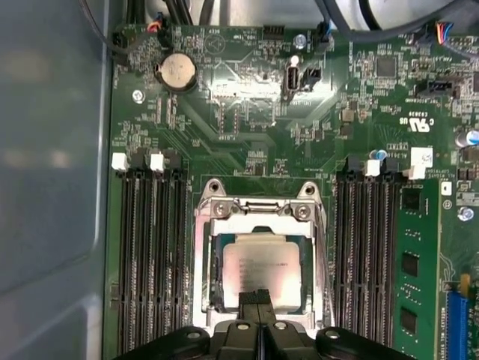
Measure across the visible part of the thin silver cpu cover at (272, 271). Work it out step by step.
True size ~ 4.3 cm
Endpoints: (222, 270), (300, 273)
Size in pixels = sqrt((300 - 222)**2 + (273 - 270)**2) = 78 px
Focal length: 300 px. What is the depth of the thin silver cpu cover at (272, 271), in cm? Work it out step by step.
Depth = focal length * true size / size in pixels = 300 * 4.3 / 78 = 16.5 cm
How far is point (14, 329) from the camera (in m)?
0.107
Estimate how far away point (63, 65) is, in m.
0.133
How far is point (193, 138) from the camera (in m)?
0.175
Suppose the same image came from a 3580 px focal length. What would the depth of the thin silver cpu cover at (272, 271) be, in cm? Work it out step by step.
Depth = focal length * true size / size in pixels = 3580 * 4.3 / 78 = 197.4 cm
